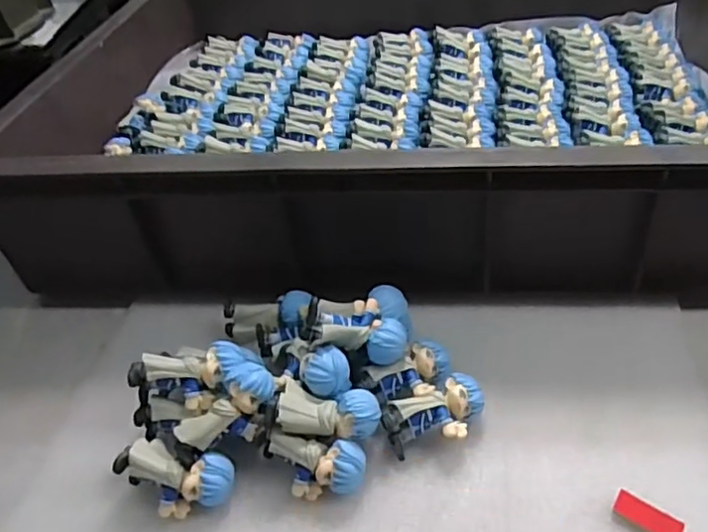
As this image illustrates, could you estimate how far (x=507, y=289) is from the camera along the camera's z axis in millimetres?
457

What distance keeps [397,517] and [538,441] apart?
9.5cm

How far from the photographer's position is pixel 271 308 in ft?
1.391

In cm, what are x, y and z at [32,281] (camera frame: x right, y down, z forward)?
(-24.3, 1.2, 48.5)

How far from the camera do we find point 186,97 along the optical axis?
607 mm

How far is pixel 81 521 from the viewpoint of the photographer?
0.353 m

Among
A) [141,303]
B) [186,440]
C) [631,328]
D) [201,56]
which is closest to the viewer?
[186,440]

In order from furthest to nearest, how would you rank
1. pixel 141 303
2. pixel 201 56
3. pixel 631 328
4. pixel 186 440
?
1. pixel 201 56
2. pixel 141 303
3. pixel 631 328
4. pixel 186 440

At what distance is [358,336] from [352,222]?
4.41 inches

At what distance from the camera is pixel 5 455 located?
40.3cm

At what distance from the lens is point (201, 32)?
2.325ft

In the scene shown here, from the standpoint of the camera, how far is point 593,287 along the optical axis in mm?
440

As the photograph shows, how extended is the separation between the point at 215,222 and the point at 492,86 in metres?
0.294

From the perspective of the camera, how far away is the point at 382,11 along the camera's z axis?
0.663 metres

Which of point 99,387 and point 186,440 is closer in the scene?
point 186,440

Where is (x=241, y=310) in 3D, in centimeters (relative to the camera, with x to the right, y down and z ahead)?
(-7.6, 3.0, 42.1)

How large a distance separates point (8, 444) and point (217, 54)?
17.58 inches

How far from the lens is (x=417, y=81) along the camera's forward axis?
58.0 cm

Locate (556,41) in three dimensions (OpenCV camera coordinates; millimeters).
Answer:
(216, -239, 614)

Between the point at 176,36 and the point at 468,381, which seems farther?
the point at 176,36

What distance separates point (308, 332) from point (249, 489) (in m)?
0.096

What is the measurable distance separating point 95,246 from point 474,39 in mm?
436

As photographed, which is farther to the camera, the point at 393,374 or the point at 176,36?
the point at 176,36
